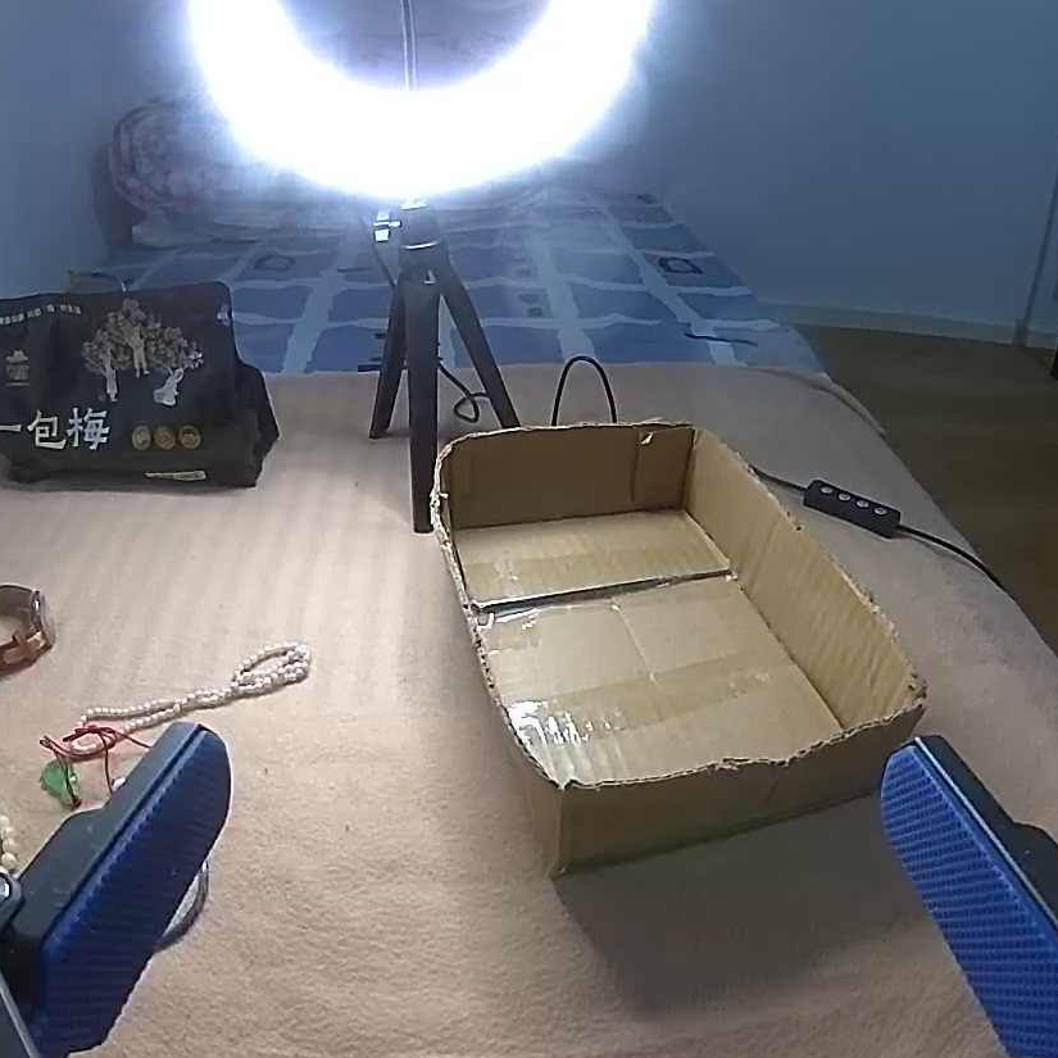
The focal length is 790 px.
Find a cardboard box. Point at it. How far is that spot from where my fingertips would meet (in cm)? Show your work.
Where the fingertips would meet: pixel (556, 717), depth ≈ 12.9 cm
Cardboard box: pixel (688, 676), depth ≈ 38.1 cm
Forward = object depth - fingertip depth = 38.1 - 12.9 = 25.2 cm
Right of the fingertips ≈ 6.7 cm
Down from the fingertips ≈ 5.1 cm
Total distance = sqrt(forward^2 + right^2 + down^2) = sqrt(25.2^2 + 6.7^2 + 5.1^2) = 26.6 cm
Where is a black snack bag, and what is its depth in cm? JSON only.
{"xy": [82, 381], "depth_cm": 48.9}
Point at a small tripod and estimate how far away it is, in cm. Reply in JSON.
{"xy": [425, 282], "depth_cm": 47.9}
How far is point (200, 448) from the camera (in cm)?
50.5
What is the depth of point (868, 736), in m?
0.28
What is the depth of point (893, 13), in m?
1.46
